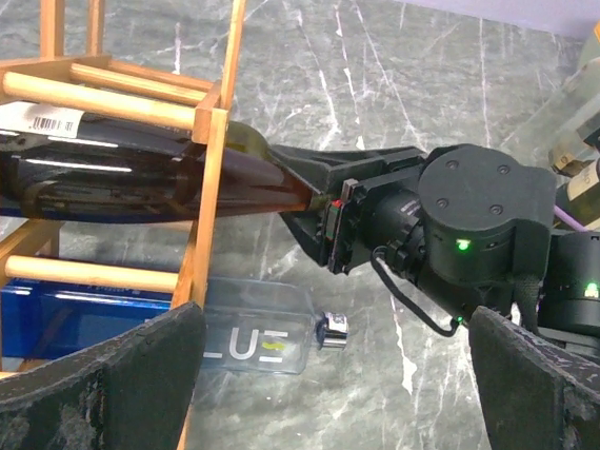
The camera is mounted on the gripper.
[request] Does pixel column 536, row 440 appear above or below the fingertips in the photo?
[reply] below
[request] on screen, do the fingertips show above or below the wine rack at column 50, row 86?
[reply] below
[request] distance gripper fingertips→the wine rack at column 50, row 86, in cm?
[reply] 20.8 centimetres
